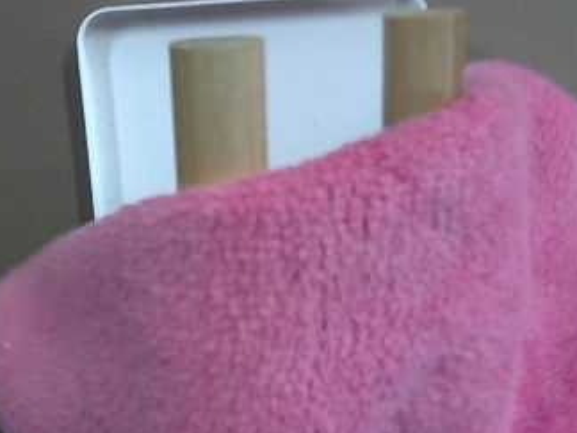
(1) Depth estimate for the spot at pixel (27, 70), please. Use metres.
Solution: 0.262 metres.
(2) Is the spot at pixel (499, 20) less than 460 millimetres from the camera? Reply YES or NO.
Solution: YES.
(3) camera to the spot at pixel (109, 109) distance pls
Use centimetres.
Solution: 26.7 centimetres.
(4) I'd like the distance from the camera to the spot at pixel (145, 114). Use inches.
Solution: 10.6 inches.
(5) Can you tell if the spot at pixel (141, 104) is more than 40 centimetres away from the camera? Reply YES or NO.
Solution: NO.
